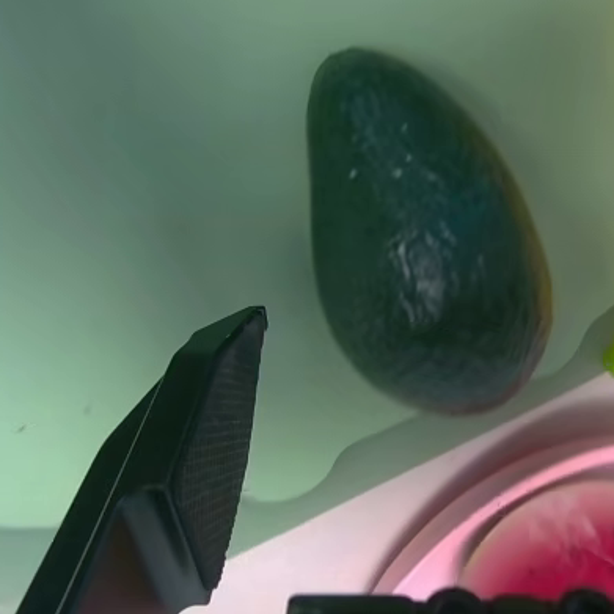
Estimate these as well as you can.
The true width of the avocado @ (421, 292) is 5.6 cm.
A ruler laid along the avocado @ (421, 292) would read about 9.6 cm.
